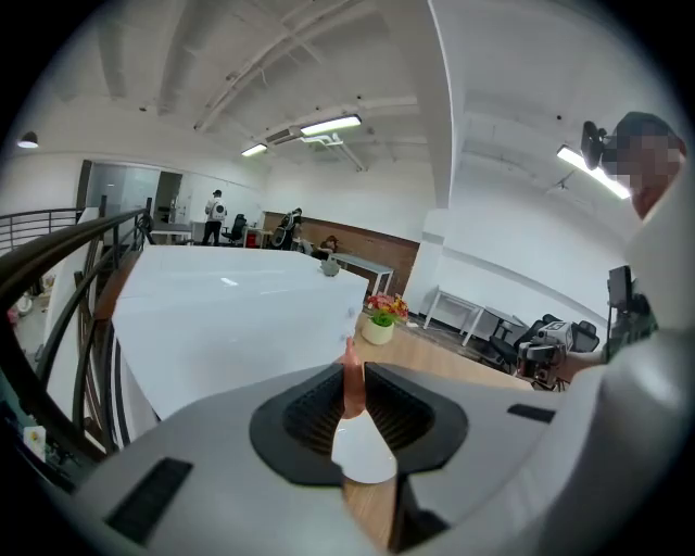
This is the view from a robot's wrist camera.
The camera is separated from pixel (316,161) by 3.9 meters.
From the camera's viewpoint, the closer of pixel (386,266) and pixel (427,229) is pixel (427,229).
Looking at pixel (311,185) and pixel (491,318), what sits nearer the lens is pixel (491,318).
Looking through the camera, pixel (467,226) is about 2.5 meters away.
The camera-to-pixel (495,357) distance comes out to 2.0 meters.
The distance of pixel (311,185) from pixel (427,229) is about 3.3 meters.
